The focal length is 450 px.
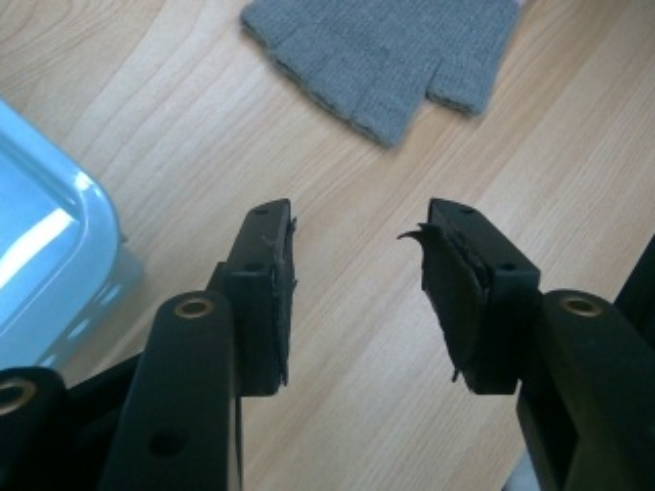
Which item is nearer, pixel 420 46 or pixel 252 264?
pixel 252 264

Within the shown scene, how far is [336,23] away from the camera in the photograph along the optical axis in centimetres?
20.7

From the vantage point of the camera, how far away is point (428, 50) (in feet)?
0.709

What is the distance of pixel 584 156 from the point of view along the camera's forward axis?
22.6 centimetres

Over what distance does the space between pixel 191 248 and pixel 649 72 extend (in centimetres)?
26.2

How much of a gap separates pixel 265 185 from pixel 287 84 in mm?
50

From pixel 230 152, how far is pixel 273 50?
5.1 centimetres

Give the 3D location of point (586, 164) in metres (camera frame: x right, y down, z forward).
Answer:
(0.132, -0.041, 0.225)

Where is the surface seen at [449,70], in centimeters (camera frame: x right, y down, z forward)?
(6.0, -8.6, 21.7)

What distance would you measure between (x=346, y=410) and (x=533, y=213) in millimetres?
128

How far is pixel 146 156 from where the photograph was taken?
186 mm

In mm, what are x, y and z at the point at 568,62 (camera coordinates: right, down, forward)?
(129, -98, 236)

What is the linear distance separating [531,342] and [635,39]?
0.255 meters

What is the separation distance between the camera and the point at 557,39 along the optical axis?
238 millimetres

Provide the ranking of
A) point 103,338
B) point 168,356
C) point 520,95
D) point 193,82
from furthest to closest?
point 520,95 > point 193,82 > point 103,338 > point 168,356

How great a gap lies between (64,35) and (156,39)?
0.038 metres

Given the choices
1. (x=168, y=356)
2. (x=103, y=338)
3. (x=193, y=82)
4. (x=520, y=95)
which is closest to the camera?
(x=168, y=356)

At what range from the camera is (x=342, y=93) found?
20.1 cm

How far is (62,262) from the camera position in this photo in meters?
0.097

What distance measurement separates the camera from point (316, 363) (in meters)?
0.183

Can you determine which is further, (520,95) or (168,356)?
(520,95)

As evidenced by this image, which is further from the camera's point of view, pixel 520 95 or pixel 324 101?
pixel 520 95

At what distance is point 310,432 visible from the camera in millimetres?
177
